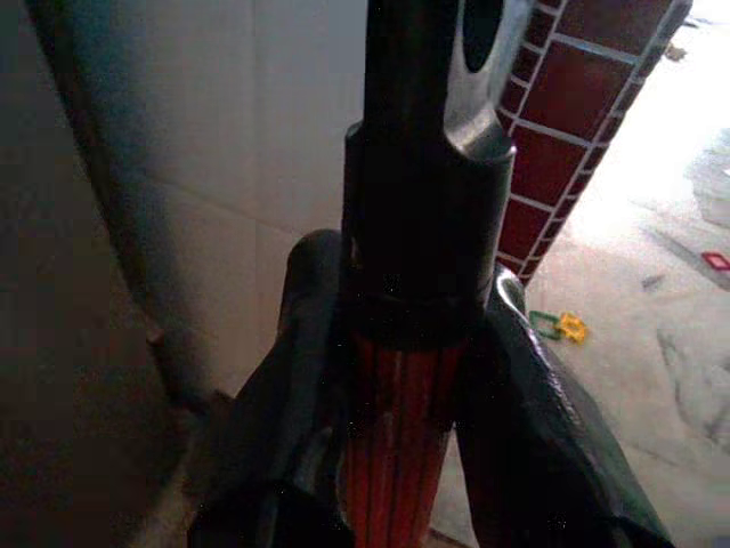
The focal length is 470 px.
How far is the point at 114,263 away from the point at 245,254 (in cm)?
12.2

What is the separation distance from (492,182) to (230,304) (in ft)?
1.757

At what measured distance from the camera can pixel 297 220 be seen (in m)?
0.424

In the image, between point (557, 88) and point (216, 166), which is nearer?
point (557, 88)

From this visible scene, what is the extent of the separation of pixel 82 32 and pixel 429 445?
1.485 feet

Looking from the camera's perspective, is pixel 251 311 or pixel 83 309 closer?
pixel 83 309

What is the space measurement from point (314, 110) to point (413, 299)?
0.308m

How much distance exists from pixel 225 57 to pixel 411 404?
0.344 meters

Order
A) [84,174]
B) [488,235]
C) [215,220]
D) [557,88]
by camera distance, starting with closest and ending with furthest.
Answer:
[488,235]
[557,88]
[84,174]
[215,220]

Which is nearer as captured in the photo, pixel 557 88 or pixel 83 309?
pixel 557 88

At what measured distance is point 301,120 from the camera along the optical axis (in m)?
0.353

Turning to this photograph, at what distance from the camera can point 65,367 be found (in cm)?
40.5

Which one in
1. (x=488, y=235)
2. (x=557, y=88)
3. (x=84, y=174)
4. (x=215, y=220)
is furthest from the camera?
(x=215, y=220)

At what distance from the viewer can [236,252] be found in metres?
0.493

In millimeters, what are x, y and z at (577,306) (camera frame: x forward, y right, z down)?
(1169, 529, 84)

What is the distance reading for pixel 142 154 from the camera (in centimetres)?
45.3

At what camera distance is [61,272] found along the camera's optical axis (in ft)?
1.193

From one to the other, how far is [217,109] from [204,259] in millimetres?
196

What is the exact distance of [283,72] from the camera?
1.094ft

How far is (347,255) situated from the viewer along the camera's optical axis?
0.067m

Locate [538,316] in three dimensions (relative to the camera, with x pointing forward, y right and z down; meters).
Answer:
(1.123, 0.414, 0.106)

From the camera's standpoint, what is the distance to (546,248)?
34.7cm

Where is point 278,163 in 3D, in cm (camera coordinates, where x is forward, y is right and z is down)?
(39.0, -7.4, -9.1)
